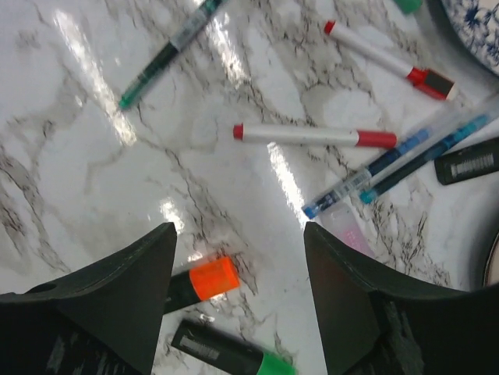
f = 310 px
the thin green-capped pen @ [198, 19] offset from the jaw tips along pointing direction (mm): 148
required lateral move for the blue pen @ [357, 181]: right
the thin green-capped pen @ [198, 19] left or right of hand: left
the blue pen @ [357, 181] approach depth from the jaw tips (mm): 73
